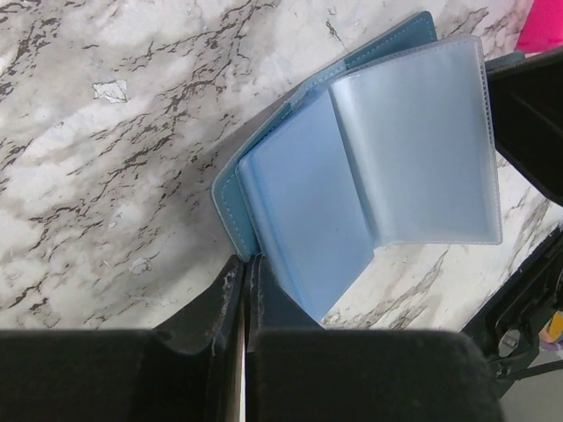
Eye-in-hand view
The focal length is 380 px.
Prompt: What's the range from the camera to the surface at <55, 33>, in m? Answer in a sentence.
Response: The estimated depth of the surface at <55, 33> from the camera is 0.120 m.

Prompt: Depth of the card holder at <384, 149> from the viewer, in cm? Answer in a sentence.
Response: Relative to the camera, the card holder at <384, 149> sits at a depth of 17.2 cm.

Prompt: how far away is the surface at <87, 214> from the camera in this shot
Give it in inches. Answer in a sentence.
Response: Seen from the camera, the surface at <87, 214> lies at a depth of 5.5 in.

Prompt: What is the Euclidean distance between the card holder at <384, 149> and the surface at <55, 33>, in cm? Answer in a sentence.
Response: In the real scene, the card holder at <384, 149> and the surface at <55, 33> are separated by 13.3 cm, point to point.

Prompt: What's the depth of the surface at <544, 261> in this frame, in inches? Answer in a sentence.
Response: Along the camera's viewing axis, the surface at <544, 261> is 13.0 in out.

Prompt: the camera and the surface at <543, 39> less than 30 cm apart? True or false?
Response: True

